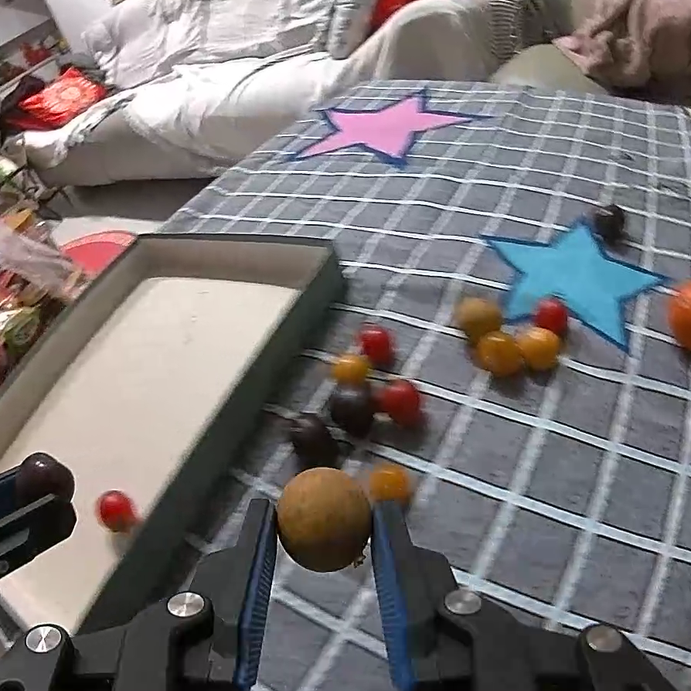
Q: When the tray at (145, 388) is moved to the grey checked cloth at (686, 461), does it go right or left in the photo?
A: Right
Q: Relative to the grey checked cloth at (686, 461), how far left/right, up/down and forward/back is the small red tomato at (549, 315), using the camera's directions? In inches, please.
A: 2.0in to the left; 3.0in up; 2.3in forward
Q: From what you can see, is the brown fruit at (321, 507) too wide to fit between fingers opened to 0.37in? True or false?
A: True
